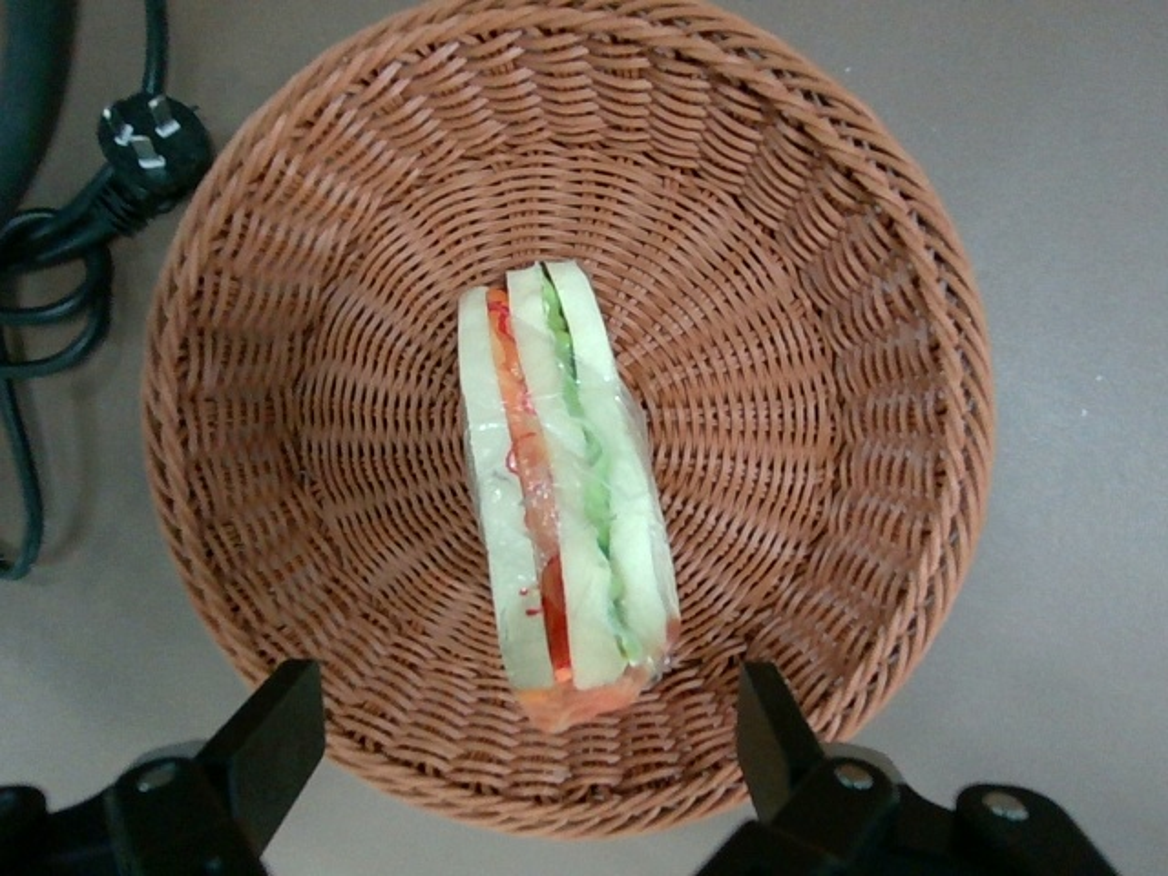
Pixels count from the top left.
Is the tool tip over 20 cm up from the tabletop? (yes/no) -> No.
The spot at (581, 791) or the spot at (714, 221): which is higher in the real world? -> The spot at (581, 791).
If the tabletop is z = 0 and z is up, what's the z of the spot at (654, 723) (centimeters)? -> About 2.9 cm.
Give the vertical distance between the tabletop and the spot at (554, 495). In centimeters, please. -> About 10.1 cm.
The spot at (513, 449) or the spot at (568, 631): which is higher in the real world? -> The spot at (568, 631).
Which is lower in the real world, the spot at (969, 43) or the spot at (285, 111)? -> The spot at (969, 43).
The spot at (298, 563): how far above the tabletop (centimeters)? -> About 2.2 cm.
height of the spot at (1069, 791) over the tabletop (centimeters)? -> About 0.0 cm.
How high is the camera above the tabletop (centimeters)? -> About 29.0 cm.
